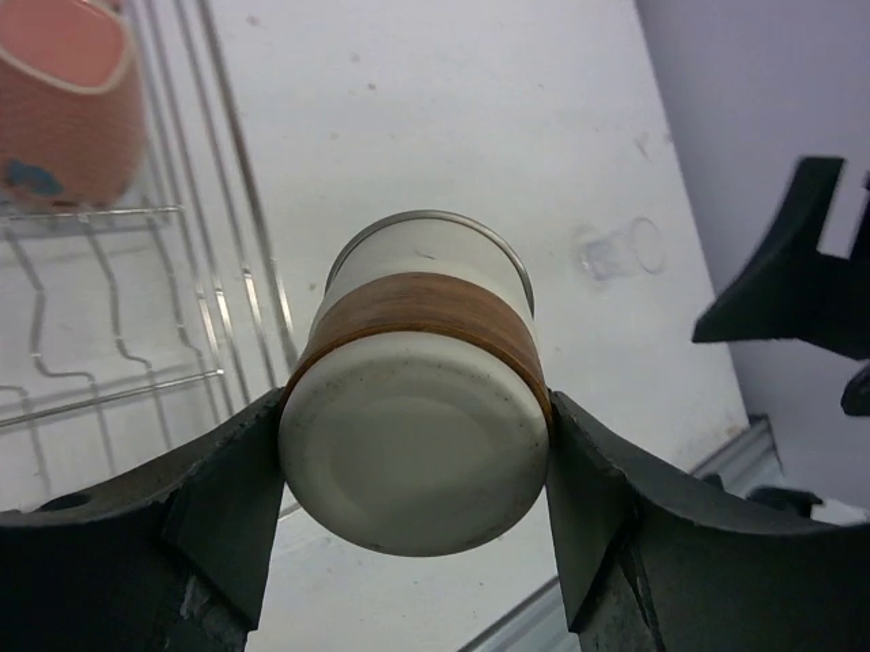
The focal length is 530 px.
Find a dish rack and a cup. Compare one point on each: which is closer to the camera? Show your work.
Dish rack: pixel (146, 325), depth ≈ 33.8 cm
Cup: pixel (415, 420), depth ≈ 11.4 cm
Compare the depths: 11.4 < 33.8
Answer: cup
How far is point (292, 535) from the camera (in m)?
0.373
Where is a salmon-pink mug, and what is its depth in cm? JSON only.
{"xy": [71, 88], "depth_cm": 21.7}
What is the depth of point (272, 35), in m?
0.426
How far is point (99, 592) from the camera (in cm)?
6.2
